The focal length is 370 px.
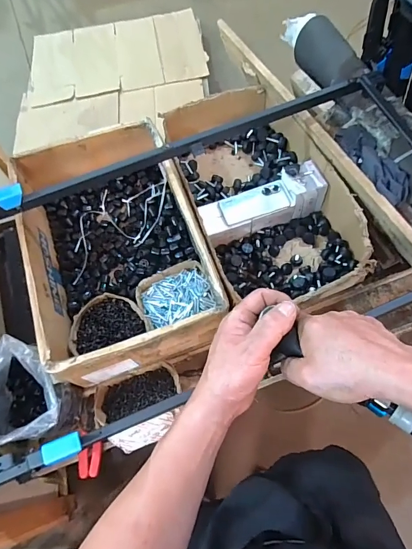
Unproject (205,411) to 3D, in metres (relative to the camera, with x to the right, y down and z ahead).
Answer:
(0.000, 0.139, 0.376)

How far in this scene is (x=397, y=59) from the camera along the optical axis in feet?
3.074

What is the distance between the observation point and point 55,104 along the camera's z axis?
1982 millimetres

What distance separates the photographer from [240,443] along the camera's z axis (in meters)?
1.355

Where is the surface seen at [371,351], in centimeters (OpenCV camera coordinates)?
(14.8, 6.9, 32.8)

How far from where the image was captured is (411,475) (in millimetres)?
1324

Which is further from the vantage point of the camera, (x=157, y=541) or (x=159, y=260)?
(x=159, y=260)

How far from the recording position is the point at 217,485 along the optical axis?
1319mm

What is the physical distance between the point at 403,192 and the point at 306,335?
1.805 feet

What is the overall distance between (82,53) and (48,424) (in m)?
2.258

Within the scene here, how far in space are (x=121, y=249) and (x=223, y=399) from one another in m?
0.623

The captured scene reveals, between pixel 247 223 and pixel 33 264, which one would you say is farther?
pixel 247 223

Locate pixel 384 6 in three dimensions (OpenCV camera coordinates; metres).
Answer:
(0.393, -0.589, 0.807)

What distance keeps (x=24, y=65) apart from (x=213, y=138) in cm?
203.4

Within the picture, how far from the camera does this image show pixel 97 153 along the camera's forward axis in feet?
2.958

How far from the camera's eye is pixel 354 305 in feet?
2.922

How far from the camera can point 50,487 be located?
1.256m

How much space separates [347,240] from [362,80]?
357 mm

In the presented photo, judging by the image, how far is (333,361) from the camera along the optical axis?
0.341m

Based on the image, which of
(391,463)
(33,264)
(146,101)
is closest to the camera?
(33,264)

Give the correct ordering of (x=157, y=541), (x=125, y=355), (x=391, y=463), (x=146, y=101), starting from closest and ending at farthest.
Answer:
1. (x=157, y=541)
2. (x=125, y=355)
3. (x=391, y=463)
4. (x=146, y=101)

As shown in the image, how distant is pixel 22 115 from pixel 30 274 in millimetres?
1632

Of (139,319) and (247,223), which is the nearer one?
(139,319)
